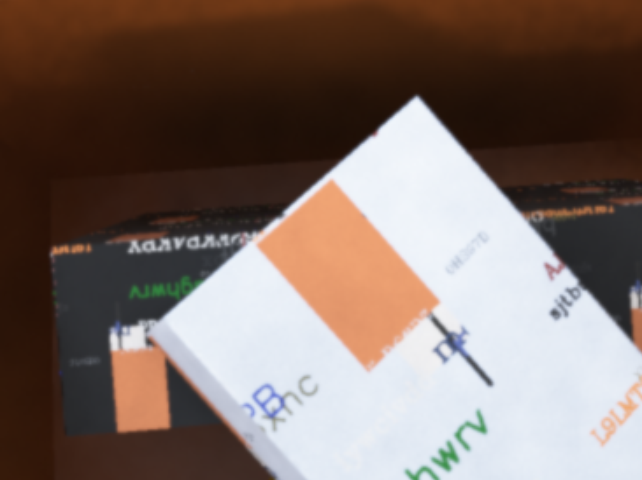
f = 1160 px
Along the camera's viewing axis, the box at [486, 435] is 0.302 metres out.
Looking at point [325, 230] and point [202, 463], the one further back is point [202, 463].
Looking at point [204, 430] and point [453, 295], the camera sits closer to point [453, 295].
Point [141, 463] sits 0.511 metres from the camera.
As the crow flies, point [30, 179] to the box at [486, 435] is 0.269 metres.
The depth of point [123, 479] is 0.510 metres.
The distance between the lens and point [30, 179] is 0.500 metres.
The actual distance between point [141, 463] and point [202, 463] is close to 0.026 metres.
